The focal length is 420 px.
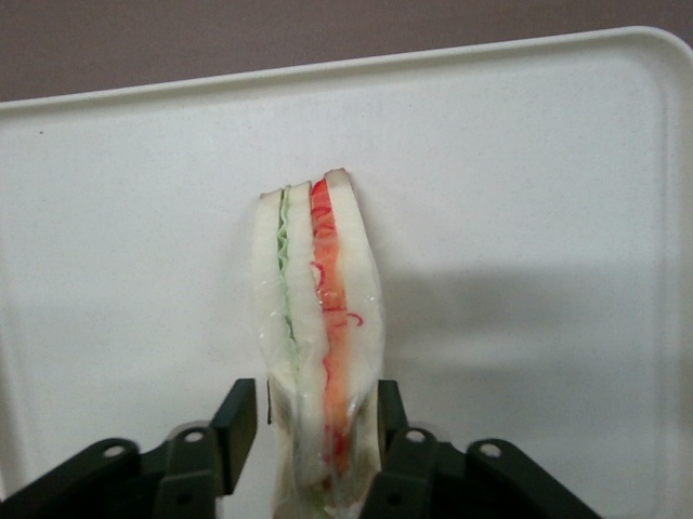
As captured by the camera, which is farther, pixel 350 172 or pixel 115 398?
pixel 115 398

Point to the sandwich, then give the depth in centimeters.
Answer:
(316, 325), 15.2 centimeters

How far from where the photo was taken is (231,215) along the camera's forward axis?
0.719 feet

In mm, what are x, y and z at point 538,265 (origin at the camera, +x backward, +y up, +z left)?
(-212, 0, -96)

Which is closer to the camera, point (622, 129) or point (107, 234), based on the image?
point (622, 129)

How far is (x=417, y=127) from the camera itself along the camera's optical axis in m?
0.207

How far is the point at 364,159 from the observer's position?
0.692 ft

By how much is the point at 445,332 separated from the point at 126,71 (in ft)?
0.698

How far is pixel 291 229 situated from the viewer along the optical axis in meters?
0.175

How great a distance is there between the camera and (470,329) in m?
0.218

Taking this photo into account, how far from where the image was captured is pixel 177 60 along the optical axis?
0.212 meters

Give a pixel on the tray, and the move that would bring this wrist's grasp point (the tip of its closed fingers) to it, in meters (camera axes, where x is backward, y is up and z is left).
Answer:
(541, 162), offset (-0.042, 0.103, -0.107)

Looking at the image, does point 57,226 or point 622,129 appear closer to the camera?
point 622,129

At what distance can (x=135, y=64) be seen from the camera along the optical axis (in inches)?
8.39

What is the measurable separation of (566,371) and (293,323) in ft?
0.499

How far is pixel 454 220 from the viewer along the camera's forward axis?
21.2 centimetres

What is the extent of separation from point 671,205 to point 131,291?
0.920ft

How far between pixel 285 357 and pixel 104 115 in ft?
0.547

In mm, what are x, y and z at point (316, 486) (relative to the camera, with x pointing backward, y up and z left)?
(-141, -75, 11)
